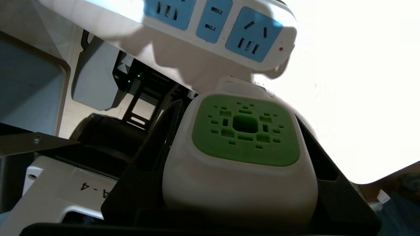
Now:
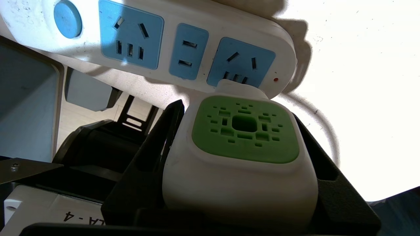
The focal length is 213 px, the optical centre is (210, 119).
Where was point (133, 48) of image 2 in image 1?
[170, 9]
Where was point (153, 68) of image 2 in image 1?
[183, 29]
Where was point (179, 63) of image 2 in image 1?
[205, 26]
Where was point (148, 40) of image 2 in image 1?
[183, 4]
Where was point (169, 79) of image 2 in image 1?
[194, 40]
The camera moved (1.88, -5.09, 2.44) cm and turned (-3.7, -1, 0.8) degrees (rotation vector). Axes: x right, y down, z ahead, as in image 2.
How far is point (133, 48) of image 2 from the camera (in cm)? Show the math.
In image 1: (170, 9)
Lens distortion: small
Corrected for the turn = (170, 9) rotated by (3.7, 1, -0.8) degrees = (171, -8)
Shift in y = -8 - 48 = -56 px
Pixels from centre = -8 - 119 = -127 px
Depth = (focal length × move down - pixels from centre × move ahead) / shift = (213 × (-5.09) - (-127) × 2.44) / (-56) = (-1084.17 - (-309.88)) / (-56) = -774.29 / (-56) = 13.8 cm
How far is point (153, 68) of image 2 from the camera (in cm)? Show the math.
In image 1: (183, 29)
Lens distortion: small
Corrected for the turn = (183, 29) rotated by (3.7, 1, -0.8) degrees = (185, 13)
Shift in y = 13 - 68 = -55 px
Pixels from centre = 13 - 119 = -106 px
Depth = (focal length × move down - pixels from centre × move ahead) / shift = (213 × (-5.09) - (-106) × 2.44) / (-55) = (-1084.17 - (-258.64)) / (-55) = -825.53 / (-55) = 15.0 cm
